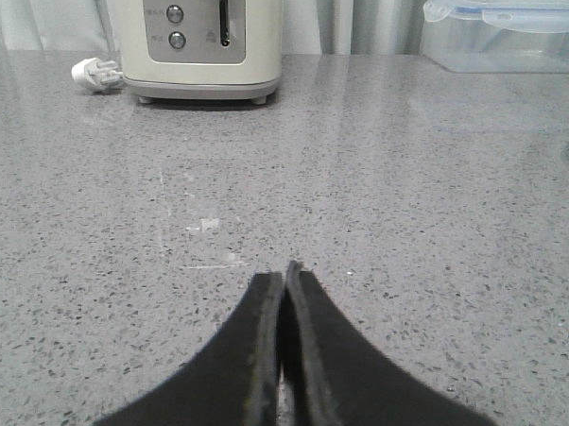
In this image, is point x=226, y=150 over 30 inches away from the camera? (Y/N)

N

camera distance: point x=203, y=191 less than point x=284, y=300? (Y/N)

N

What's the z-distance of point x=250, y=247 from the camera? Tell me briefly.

9.6 inches or so.

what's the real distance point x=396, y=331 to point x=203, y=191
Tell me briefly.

Roughly 6.0 inches.

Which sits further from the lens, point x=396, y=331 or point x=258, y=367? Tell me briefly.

Farther: point x=396, y=331

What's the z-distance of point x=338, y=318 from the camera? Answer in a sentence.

It's roughly 3.7 inches from the lens.

